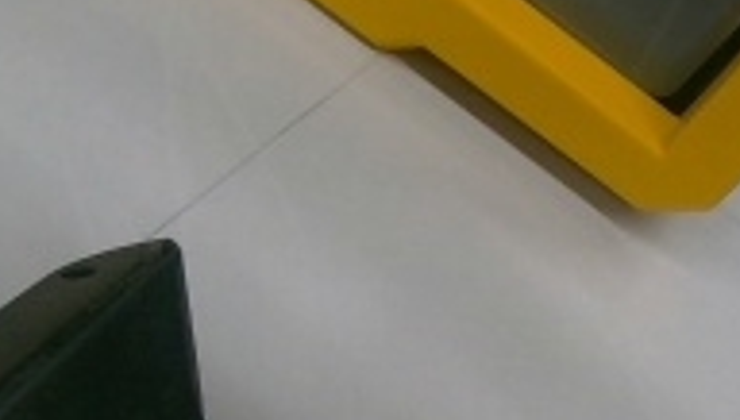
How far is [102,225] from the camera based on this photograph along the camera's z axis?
0.453 feet

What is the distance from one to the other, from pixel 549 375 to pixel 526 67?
6.3 centimetres

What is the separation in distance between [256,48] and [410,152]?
0.120 feet

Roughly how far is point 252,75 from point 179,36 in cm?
1.5

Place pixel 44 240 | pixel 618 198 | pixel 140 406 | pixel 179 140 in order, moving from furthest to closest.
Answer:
pixel 618 198, pixel 179 140, pixel 44 240, pixel 140 406

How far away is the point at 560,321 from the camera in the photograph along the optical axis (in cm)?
16.0

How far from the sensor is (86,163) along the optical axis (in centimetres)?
14.4

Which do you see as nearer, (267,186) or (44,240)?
(44,240)

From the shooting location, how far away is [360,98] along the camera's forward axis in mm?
178

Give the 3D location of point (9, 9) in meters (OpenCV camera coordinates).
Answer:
(-0.060, -0.034, 0.158)

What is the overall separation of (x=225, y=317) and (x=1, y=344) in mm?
64

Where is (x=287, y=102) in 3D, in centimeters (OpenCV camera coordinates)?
(-1.5, -2.1, 16.9)

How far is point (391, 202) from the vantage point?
6.42 inches

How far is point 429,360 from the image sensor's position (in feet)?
0.47

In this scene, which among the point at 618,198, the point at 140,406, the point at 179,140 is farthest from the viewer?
the point at 618,198

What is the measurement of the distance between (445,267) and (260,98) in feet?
0.16

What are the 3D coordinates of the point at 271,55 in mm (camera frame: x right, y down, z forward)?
(-18, -31, 175)

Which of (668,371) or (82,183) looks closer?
(82,183)

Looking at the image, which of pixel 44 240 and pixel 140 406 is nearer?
pixel 140 406

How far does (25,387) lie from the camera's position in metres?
0.07

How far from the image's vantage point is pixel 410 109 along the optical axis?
0.18 metres

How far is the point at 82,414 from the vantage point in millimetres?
74

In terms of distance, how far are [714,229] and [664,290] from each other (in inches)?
1.26
